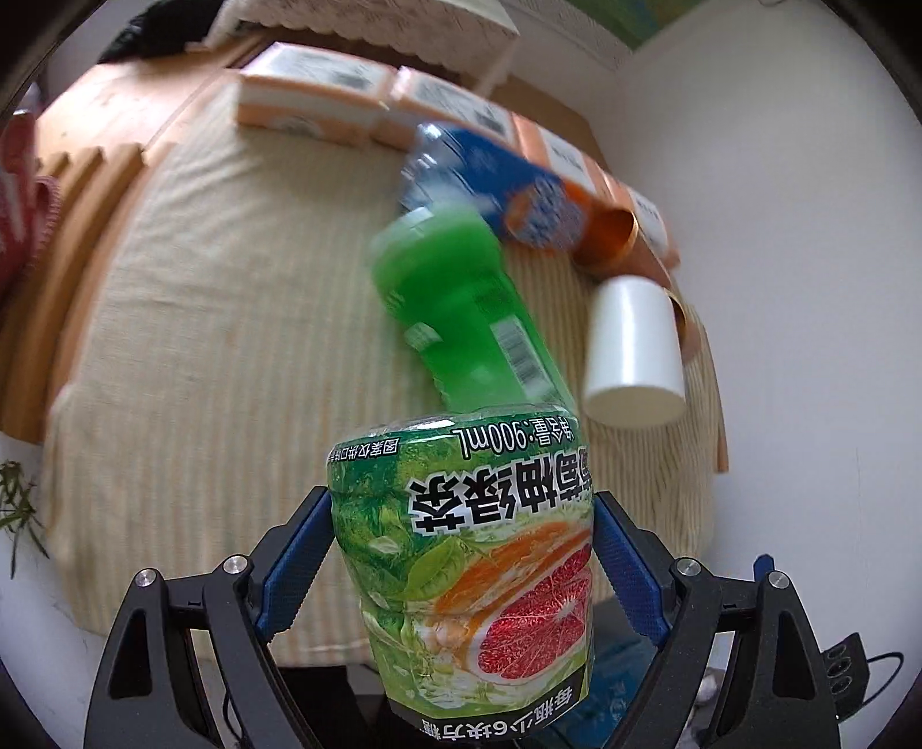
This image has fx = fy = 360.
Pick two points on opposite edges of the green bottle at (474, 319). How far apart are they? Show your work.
Real size ≈ 5.4 cm
Edges: (415, 348), (520, 298)
Size in pixels = √((520 − 415)² + (348 − 298)²) = 116 px
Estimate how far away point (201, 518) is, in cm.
11.9
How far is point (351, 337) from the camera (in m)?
0.177
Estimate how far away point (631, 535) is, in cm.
8.3
